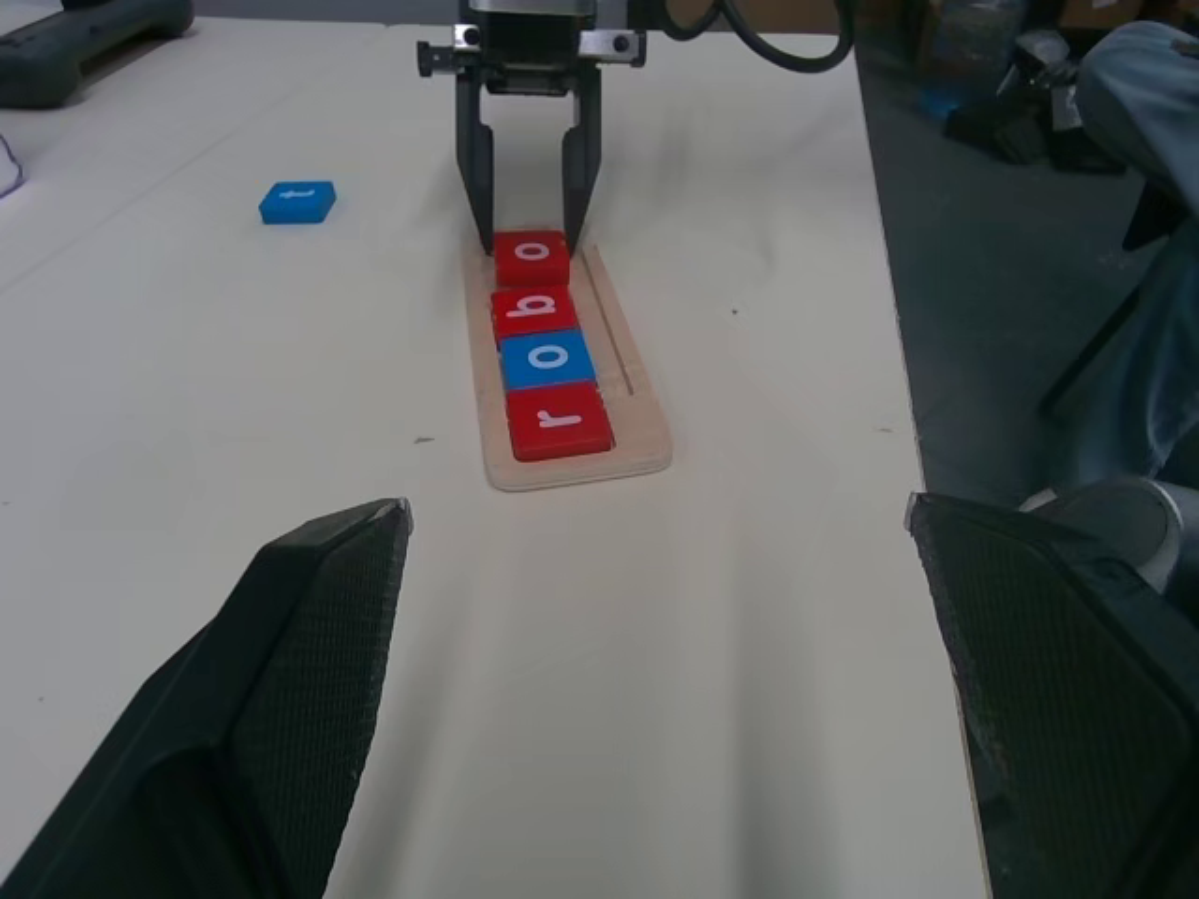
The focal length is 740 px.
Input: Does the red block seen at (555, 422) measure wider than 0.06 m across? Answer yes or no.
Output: no
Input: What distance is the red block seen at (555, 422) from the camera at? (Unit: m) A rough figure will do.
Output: 0.26
